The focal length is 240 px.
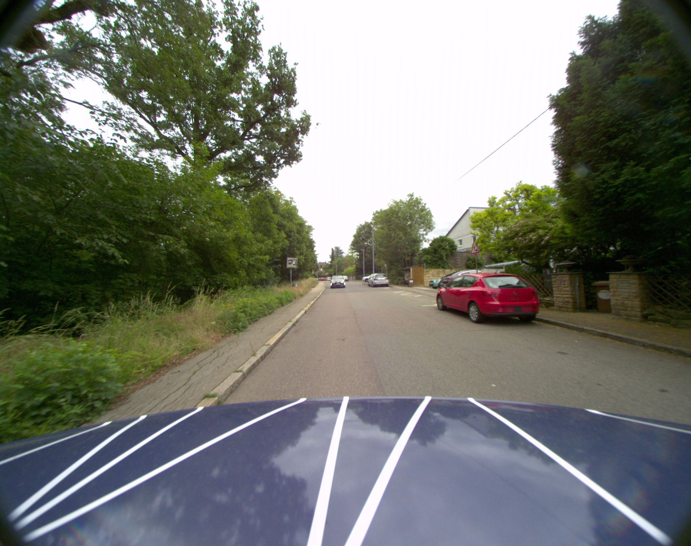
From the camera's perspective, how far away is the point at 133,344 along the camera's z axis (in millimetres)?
4441

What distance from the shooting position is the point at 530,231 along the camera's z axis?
30.8 ft

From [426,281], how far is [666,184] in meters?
20.2

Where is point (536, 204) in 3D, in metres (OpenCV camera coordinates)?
(8.25, -3.09, 10.55)

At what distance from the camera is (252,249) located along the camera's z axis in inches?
539

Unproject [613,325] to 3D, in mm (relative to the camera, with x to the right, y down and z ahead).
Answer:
(6590, 1234, 6004)

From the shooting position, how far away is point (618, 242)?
20.1 ft

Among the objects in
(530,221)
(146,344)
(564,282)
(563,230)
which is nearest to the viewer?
(146,344)

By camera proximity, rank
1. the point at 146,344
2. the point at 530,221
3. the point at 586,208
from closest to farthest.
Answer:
the point at 146,344 < the point at 586,208 < the point at 530,221

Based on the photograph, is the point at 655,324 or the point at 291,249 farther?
the point at 291,249

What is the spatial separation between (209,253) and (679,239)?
14.7m

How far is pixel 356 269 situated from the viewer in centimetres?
6591

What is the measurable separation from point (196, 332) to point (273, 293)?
9209 millimetres

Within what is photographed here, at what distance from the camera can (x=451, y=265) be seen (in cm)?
2437

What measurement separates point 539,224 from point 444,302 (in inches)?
199

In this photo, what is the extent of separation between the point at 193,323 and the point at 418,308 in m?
8.28

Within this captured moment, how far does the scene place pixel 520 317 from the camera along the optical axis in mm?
6207

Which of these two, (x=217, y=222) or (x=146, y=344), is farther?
(x=217, y=222)

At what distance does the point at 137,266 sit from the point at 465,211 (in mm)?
36036

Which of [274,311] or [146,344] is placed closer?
[146,344]

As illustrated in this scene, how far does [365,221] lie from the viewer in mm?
64439

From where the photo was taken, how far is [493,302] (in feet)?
20.9

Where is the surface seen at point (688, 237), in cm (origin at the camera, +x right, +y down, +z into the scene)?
(670, -74, 475)
